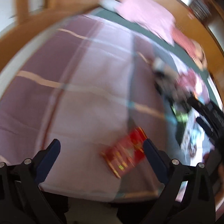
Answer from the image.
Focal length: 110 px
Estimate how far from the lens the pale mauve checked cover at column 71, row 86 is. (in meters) Approximately 0.197 m.
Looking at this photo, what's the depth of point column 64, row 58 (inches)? Somewhere near 8.4 in.
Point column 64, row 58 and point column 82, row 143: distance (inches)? They're about 7.8 in apart.
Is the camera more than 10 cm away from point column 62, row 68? yes
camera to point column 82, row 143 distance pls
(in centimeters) It's 16.9 cm away.
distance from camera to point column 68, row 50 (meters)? I'd say 0.226 m.
